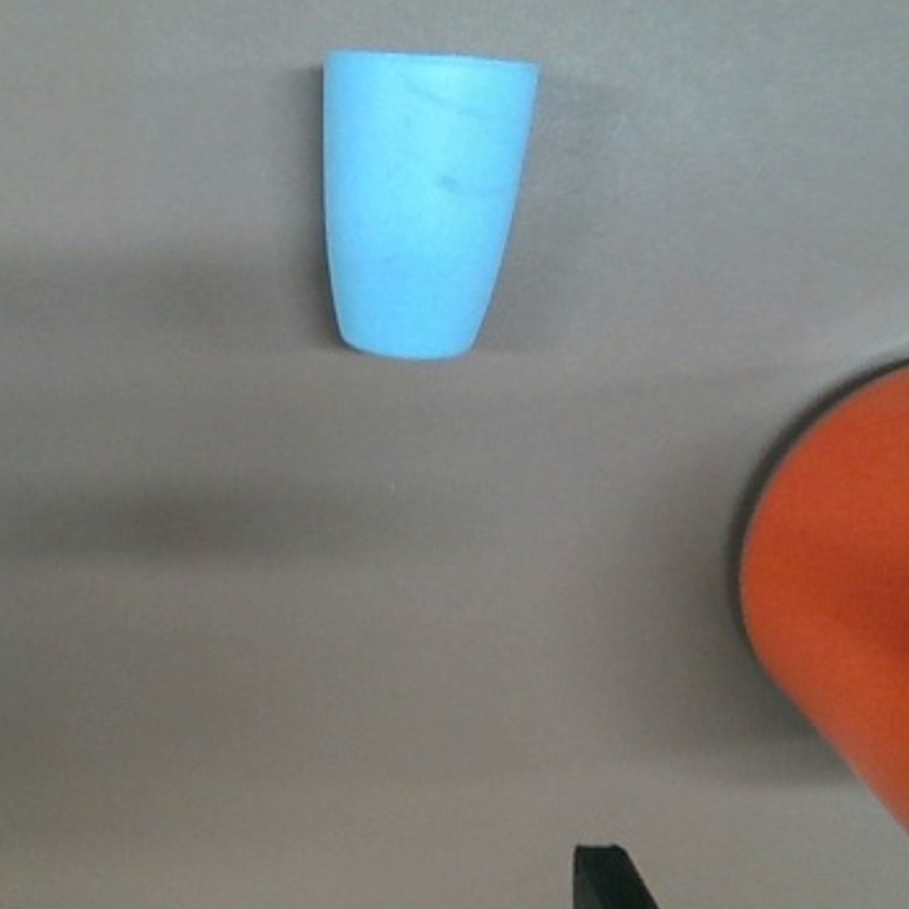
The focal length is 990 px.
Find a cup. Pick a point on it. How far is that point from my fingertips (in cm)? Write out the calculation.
Where the fingertips would meet: at (285, 864), depth ≈ 16.4 cm
Cup: at (426, 133), depth ≈ 32.7 cm
Ahead = object depth - fingertip depth = 32.7 - 16.4 = 16.3 cm
Right of the fingertips ≈ 3.6 cm
Down from the fingertips ≈ -18.3 cm
Straight-line distance = √(ahead² + right² + down²) = √(16.3² + 3.6² + (-18.3)²) = 24.8 cm
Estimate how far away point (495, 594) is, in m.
0.458
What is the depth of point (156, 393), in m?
0.430
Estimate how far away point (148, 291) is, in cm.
41.6
